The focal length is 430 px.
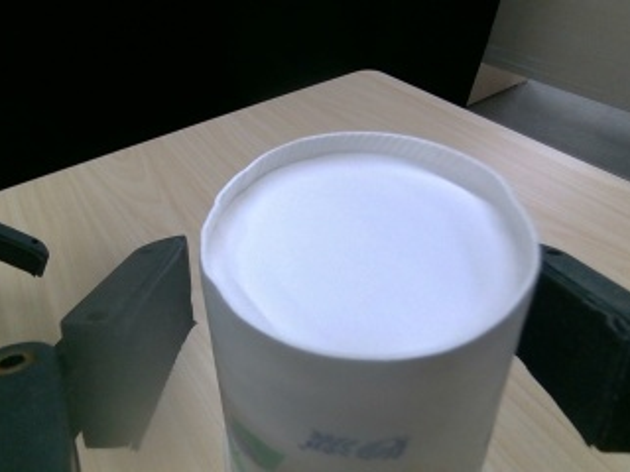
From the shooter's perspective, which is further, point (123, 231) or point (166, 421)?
point (123, 231)

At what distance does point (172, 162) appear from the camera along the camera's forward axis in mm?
432

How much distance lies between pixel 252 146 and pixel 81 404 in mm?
402

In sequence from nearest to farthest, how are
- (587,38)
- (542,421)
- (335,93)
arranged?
(542,421)
(335,93)
(587,38)

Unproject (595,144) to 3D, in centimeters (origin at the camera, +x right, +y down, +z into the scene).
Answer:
(101.9, -33.3, 157.0)

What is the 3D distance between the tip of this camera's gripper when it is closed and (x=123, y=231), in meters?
0.294

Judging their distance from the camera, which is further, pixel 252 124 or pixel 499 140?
pixel 252 124

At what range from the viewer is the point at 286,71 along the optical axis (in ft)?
3.025

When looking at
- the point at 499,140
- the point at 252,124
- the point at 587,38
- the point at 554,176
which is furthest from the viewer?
the point at 587,38

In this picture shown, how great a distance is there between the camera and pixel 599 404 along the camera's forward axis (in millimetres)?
71

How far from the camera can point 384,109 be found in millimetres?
499

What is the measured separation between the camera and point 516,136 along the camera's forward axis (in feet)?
1.461

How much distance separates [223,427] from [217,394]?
21mm

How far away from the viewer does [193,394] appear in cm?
24.4

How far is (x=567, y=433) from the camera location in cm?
22.4

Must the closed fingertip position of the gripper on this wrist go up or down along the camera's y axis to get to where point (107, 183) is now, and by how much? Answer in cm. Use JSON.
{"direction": "up", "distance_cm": 5.7}

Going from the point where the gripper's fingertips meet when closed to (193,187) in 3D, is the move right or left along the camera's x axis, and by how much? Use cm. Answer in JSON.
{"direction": "left", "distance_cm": 11.9}

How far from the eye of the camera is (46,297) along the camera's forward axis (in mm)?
302

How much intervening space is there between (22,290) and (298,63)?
771mm

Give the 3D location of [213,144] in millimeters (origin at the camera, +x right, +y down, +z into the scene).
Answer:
(-108, -98, 454)

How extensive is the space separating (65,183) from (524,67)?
5.398 ft

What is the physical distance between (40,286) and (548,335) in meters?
0.339

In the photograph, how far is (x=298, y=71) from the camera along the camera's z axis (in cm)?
94.2

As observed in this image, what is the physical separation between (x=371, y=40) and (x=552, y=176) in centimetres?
77.3

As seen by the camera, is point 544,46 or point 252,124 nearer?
point 252,124

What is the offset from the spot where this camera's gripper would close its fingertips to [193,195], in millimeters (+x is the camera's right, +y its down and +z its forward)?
(-117, -43, 275)

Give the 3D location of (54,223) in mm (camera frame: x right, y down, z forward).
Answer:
(-229, -11, 369)
